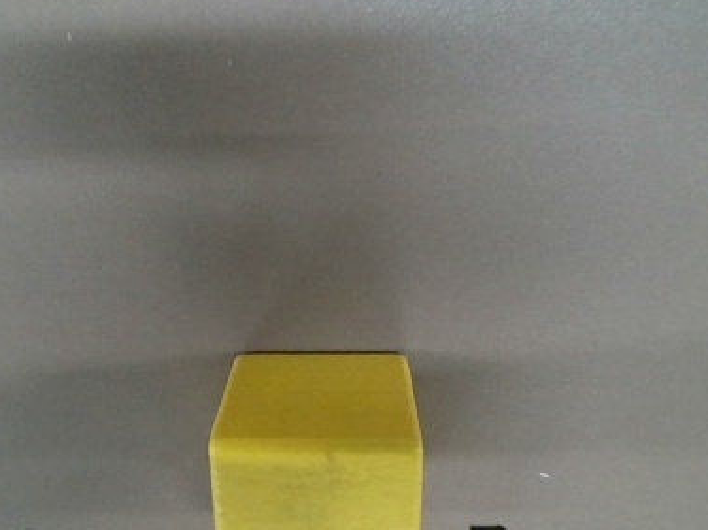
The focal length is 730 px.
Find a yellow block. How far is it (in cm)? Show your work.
Location: (318, 451)
Edges: (212, 480), (421, 480)
Apparent span = 421 - 212 = 209 px
True span ≈ 4.7 cm
Depth = focal length · true span / apparent span = 730 · 4.7 / 209 = 16.4 cm
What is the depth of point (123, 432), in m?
0.219
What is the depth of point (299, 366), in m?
0.198
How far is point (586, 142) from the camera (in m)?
0.184
